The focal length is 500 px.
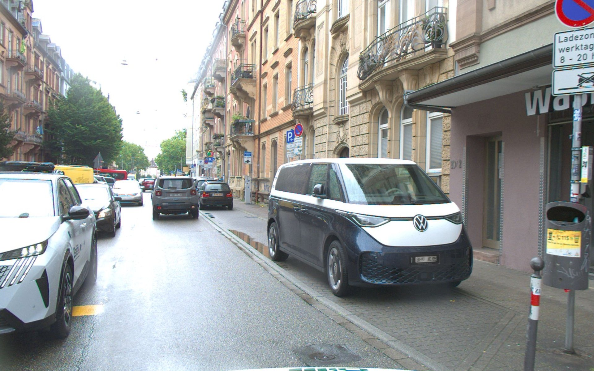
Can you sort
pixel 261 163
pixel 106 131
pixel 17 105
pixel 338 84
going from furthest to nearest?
pixel 106 131
pixel 17 105
pixel 261 163
pixel 338 84

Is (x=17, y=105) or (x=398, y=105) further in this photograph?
(x=17, y=105)

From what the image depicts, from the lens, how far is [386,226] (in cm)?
643

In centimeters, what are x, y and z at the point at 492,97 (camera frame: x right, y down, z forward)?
(360, -153, 945)

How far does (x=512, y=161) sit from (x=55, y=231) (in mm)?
8232

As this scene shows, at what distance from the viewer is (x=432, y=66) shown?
11.8m

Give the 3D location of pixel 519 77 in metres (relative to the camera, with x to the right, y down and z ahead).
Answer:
(3.36, -1.54, 7.69)

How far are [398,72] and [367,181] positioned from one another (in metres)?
4.86

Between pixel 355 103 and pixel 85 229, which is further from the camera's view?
pixel 355 103

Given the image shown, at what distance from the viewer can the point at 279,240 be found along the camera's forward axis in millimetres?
9678

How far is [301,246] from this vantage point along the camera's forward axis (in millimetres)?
8329

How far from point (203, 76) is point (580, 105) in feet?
217

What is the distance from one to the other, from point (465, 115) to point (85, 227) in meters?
7.49

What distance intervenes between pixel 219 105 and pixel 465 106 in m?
39.7

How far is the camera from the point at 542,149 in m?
8.24

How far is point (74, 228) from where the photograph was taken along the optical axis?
5.87 m

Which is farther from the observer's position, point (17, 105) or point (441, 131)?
point (17, 105)

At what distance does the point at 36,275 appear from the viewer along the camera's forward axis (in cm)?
438

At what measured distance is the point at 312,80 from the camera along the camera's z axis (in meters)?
21.5

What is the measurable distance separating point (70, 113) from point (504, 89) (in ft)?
207

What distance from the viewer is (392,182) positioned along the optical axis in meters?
8.83

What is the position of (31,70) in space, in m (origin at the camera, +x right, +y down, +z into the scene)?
(-30.46, -12.03, 56.21)

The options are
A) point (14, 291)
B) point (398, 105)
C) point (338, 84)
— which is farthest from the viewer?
point (338, 84)
